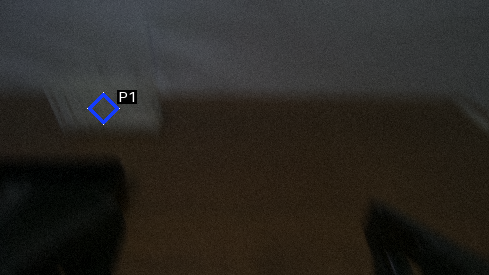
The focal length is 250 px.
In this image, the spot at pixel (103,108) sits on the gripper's left.
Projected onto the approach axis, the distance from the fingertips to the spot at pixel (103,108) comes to 31 cm.
